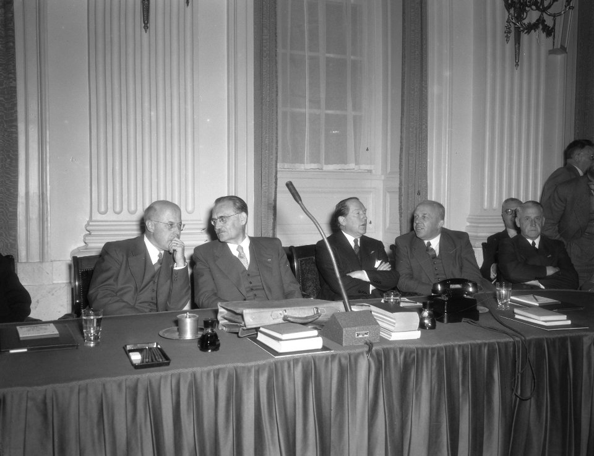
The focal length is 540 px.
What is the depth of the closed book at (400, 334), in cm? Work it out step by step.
Edge pixels: (379, 332), (420, 335)
Real size parallel to the image plane ≈ 16.4 cm
Apparent size = √((420 − 379)² + (335 − 332)²) = 41 px
Depth = focal length × real size ÷ apparent size = 540 × 16.4 ÷ 41 = 216.0 cm
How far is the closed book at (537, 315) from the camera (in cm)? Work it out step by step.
Edge pixels: (515, 308), (565, 319)
Real size parallel to the image plane ≈ 23.7 cm
Apparent size = √((565 − 515)² + (319 − 308)²) = 51 px
Depth = focal length × real size ÷ apparent size = 540 × 23.7 ÷ 51 = 250.9 cm
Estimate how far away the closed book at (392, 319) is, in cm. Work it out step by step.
Edge pixels: (370, 309), (419, 320)
Real size parallel to the image plane ≈ 20.4 cm
Apparent size = √((419 − 370)² + (320 − 309)²) = 50 px
Depth = focal length × real size ÷ apparent size = 540 × 20.4 ÷ 50 = 220.3 cm
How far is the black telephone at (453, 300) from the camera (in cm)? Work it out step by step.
Edge pixels: (428, 300), (477, 300)
Real size parallel to the image plane ≈ 22.0 cm
Apparent size = 477 − 428 = 49 px
Depth = focal length × real size ÷ apparent size = 540 × 22.0 ÷ 49 = 242.4 cm
